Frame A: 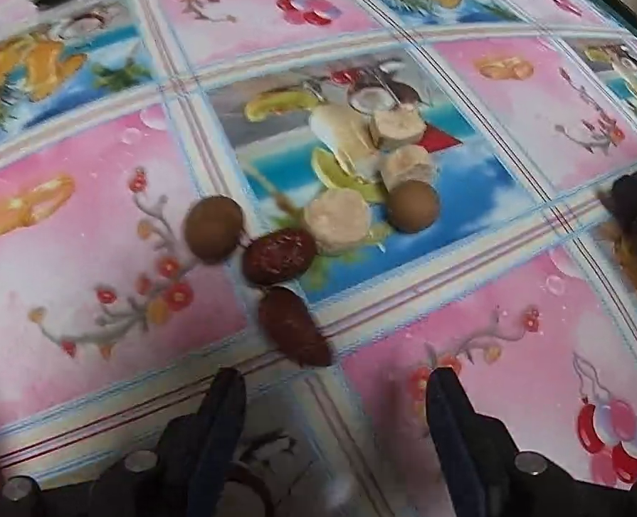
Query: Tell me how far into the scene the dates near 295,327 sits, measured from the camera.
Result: 14.3 cm.
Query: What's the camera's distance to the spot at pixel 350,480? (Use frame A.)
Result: 12.9 cm.
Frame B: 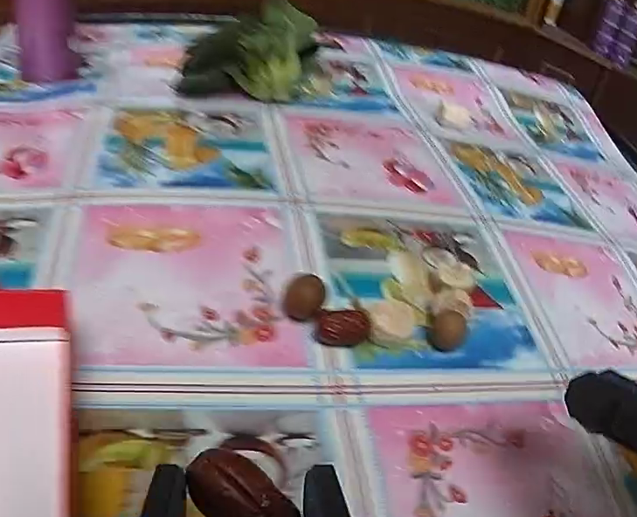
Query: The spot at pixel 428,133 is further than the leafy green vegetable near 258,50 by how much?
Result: 7.0 cm.
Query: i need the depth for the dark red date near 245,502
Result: 11.3 cm.
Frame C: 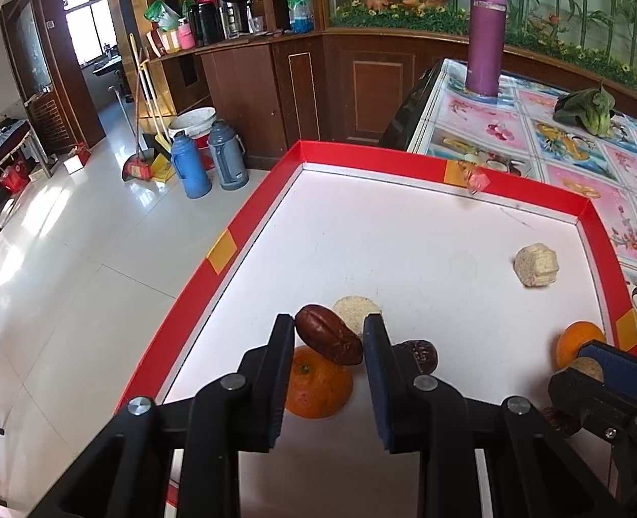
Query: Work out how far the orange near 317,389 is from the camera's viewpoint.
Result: 11.7 cm.
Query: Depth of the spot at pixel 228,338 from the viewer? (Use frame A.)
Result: 15.1 cm.
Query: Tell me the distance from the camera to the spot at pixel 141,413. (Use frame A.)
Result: 13.4 cm.
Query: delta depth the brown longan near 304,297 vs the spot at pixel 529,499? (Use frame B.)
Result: 4.6 cm.
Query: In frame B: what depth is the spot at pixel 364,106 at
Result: 51.4 cm.
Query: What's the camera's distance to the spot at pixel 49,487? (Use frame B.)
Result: 16.5 cm.
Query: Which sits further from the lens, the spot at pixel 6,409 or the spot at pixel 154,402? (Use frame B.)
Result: The spot at pixel 154,402.
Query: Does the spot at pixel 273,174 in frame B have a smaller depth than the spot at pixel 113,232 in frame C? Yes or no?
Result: Yes.
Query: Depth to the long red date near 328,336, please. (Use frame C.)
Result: 11.9 cm.
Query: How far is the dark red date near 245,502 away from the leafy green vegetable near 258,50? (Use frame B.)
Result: 39.5 cm.
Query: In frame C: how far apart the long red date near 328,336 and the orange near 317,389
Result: 2.3 cm.
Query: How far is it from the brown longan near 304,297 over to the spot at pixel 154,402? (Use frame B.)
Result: 9.0 cm.
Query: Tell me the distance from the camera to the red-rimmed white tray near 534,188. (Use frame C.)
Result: 20.2 cm.
